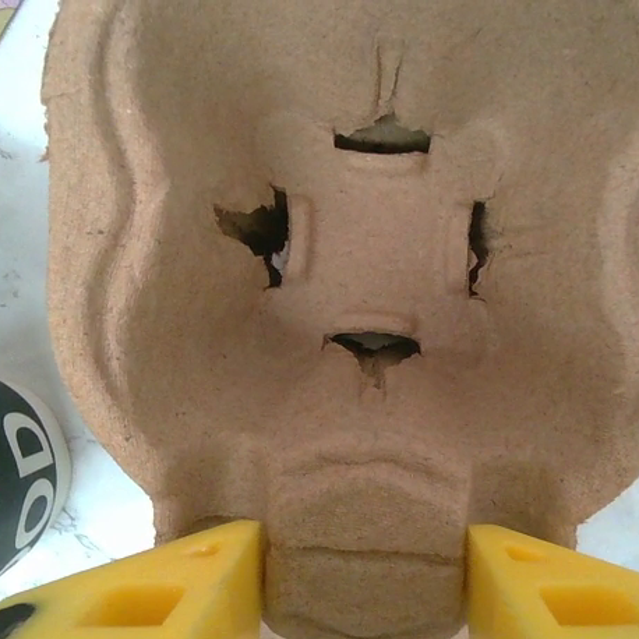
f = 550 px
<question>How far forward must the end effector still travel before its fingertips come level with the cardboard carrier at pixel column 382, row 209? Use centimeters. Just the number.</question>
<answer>6.1</answer>
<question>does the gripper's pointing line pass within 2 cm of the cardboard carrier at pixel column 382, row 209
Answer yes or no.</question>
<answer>no</answer>
